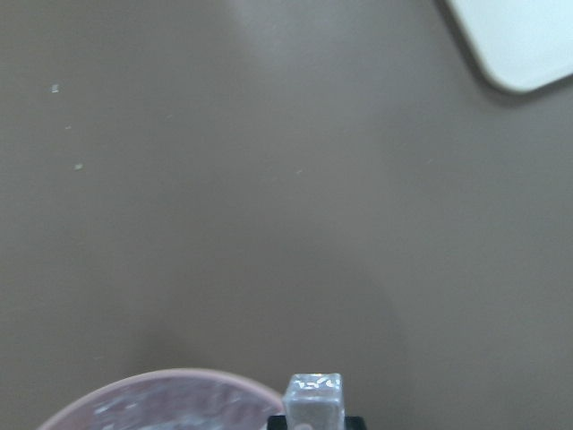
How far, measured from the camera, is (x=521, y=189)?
342 mm

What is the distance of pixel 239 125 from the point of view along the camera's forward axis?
33.9 centimetres

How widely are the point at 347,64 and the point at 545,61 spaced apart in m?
0.17

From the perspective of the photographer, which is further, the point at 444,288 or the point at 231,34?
the point at 231,34

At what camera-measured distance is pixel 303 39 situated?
0.35 meters

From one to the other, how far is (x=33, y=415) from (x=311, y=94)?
32.1 centimetres

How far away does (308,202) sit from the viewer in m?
0.33

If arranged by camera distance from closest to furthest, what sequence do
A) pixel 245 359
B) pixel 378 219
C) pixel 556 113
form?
pixel 245 359 → pixel 378 219 → pixel 556 113

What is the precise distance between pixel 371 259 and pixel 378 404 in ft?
0.35

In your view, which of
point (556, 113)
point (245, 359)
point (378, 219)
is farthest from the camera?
point (556, 113)

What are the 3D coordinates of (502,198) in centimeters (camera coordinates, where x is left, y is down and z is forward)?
(-17.6, -1.5, 34.0)

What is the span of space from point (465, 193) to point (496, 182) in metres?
0.03

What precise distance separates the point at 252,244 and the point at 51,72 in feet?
0.71

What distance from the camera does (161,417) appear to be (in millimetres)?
247

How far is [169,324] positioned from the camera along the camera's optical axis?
312mm

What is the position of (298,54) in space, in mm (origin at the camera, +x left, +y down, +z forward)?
(-10, -137, 351)

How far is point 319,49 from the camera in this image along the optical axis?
1.157 ft

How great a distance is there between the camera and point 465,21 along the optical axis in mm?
362

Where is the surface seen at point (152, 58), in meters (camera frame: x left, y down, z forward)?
(0.111, -0.131, 0.344)

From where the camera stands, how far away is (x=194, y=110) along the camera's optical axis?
339mm

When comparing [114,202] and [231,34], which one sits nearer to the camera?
[114,202]

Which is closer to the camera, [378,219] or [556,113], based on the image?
[378,219]

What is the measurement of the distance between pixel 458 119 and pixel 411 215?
9.3 centimetres
